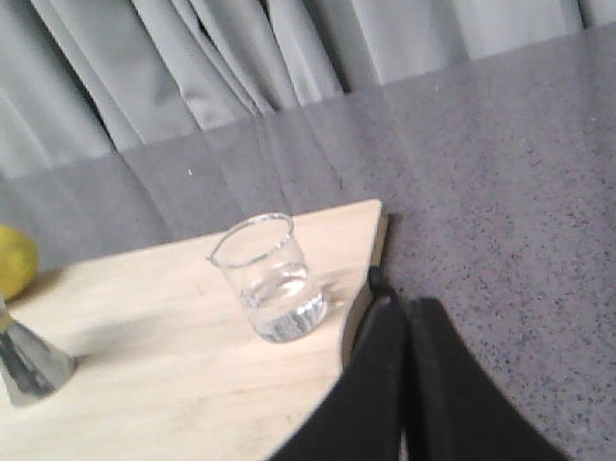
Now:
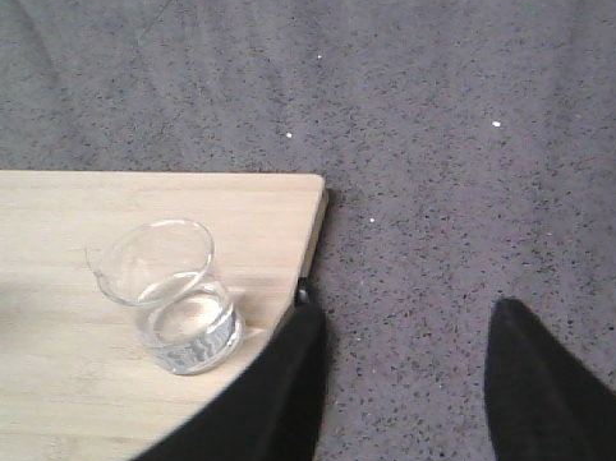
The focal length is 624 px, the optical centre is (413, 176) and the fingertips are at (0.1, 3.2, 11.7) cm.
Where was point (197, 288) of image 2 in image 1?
[288, 275]
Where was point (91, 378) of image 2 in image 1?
[211, 359]
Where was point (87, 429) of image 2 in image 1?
[212, 391]
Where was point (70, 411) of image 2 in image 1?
[198, 382]
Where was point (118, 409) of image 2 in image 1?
[235, 373]
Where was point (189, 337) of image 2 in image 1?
[288, 309]
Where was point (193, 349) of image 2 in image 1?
[293, 320]
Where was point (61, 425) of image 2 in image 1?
[192, 393]
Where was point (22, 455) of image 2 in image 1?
[164, 416]
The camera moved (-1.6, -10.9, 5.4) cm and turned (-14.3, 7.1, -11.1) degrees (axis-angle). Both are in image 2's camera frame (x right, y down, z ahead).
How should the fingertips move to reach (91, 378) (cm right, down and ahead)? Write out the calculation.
Same point in image 1: (211, 359)
Lens distortion: small
With the camera's turn undone = (211, 359) rotated by (14.3, -7.1, 11.1) degrees = (113, 154)
Disparity in y = 154 − 378 = -224 px
Pixels from centre = 154 − 176 = -22 px
Depth = (focal length × move down − pixels from centre × move ahead) ÷ disparity = (624 × (-10.9) − (-22) × 5.4) ÷ (-224) = (-6801.6 − (-118.8)) ÷ (-224) = -6682.8 ÷ (-224) = 29.8 cm
Right of the camera ≈ -15.2 cm
Down from the camera ≈ 9.5 cm
Offset = (right, down, depth) − fingertips = (-15.2, 9.5, 29.8) − (0.1, 3.2, 11.7) = (-15.3, 6.3, 18.1) cm
Between the fingers? no
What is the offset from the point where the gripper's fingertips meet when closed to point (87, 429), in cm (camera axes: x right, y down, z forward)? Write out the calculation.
Same point in image 1: (212, 391)
Lens distortion: small
With the camera's turn undone = (212, 391) rotated by (14.3, -7.1, 11.1) degrees = (111, 185)
Disparity in y = 185 − 429 = -244 px
Pixels from centre = 185 − 176 = 9 px
Depth = (focal length × move down − pixels from centre × move ahead) ÷ disparity = (624 × (-10.9) − 9 × 5.4) ÷ (-244) = (-6801.6 − 48.6) ÷ (-244) = -6850.2 ÷ (-244) = 28.1 cm
Right of the camera ≈ -14.5 cm
Down from the camera ≈ 11.3 cm
Offset = (right, down, depth) − fingertips = (-14.5, 11.3, 28.1) − (0.1, 3.2, 11.7) = (-14.6, 8.1, 16.4) cm
Between the fingers? no
